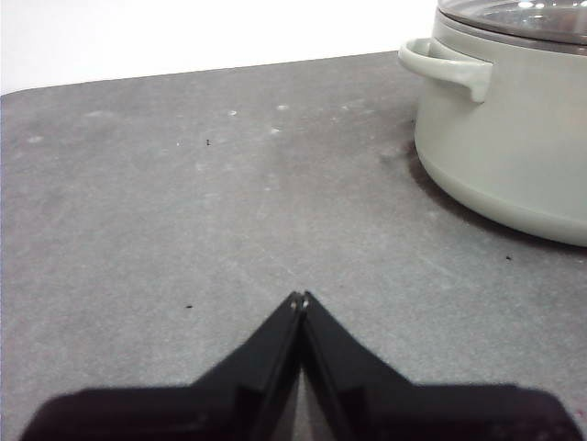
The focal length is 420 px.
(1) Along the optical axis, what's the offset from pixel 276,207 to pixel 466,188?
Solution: about -5.3 cm
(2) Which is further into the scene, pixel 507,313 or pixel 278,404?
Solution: pixel 507,313
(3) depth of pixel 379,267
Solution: about 28.9 cm
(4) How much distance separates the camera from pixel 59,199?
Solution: about 37.8 cm
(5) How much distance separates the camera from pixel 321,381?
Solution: about 8.8 cm
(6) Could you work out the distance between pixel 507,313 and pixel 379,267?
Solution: about 8.2 cm
